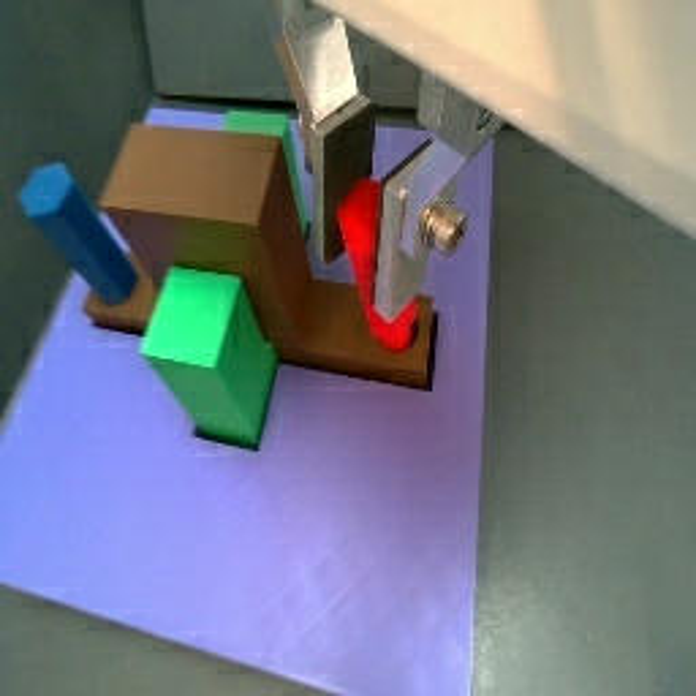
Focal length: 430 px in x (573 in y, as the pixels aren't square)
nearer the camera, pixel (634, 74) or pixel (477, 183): pixel (634, 74)
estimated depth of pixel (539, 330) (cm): 26
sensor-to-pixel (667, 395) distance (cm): 24
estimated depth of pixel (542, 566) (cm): 21
